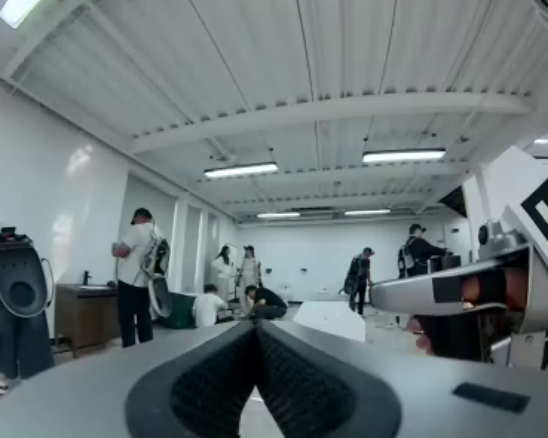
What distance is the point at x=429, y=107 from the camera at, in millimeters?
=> approx. 2183 millimeters
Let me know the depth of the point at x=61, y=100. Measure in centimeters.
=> approx. 180.0 centimeters
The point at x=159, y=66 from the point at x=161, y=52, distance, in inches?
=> approx. 7.2 inches
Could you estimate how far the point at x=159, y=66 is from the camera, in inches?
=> approx. 74.2 inches
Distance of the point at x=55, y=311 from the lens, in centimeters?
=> approx. 185.9 centimeters
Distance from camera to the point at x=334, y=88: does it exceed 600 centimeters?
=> no
